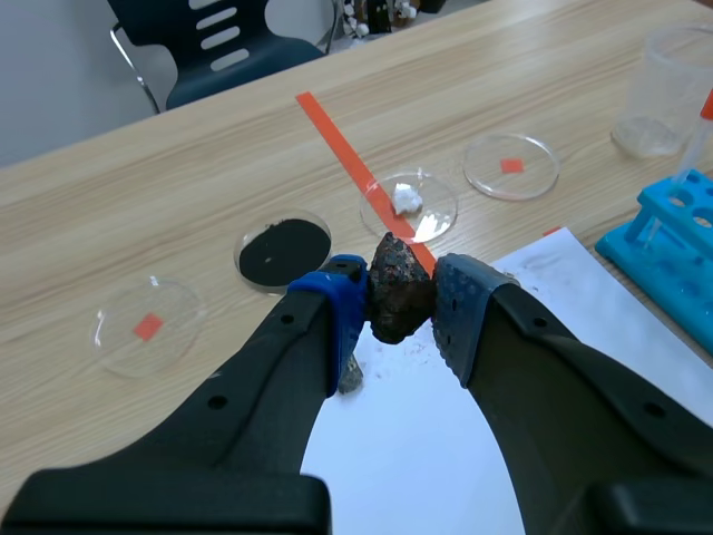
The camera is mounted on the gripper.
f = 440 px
The spot at pixel (280,198) lies at roughly 0.434 m from the camera.
Measured from the camera, the farther of the spot at pixel (44,493) and the spot at pixel (262,412) is the spot at pixel (262,412).
The distance from the camera to the spot at pixel (695,230) comes out to 0.286 m.
Between the spot at pixel (274,216) and the spot at pixel (431,415), the greater distance from the camera belongs to the spot at pixel (274,216).
The distance from the spot at pixel (274,216) to the spot at pixel (396,437) is 0.233 m.
A string stretched from the spot at pixel (44,493) to the spot at pixel (695,230) would measure 0.354 m.
